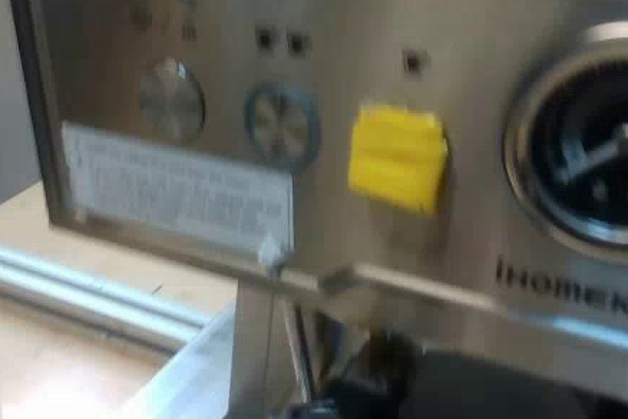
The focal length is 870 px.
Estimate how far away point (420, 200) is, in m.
0.192
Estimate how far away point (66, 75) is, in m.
0.226
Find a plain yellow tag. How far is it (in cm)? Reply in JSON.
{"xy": [395, 155], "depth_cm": 19.1}
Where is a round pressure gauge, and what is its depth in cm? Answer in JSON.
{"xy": [621, 149], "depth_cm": 17.5}
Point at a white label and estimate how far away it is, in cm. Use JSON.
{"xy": [177, 187], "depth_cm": 22.6}
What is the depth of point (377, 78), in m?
0.187
